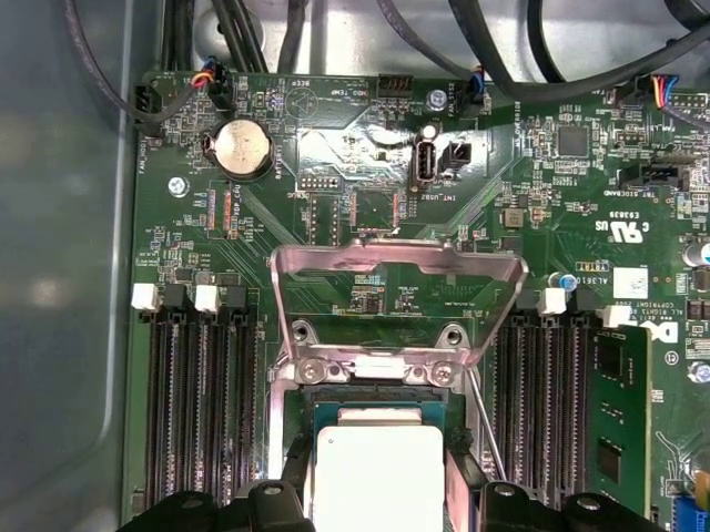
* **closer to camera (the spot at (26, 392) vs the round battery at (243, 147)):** The spot at (26, 392).
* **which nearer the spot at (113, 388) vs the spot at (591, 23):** The spot at (113, 388).
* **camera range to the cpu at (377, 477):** 14.6 cm.
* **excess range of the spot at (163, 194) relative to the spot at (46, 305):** 4.3 cm.
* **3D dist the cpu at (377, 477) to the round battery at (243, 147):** 12.3 cm.
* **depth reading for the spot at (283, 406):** 15.8 cm.
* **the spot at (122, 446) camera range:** 15.8 cm.
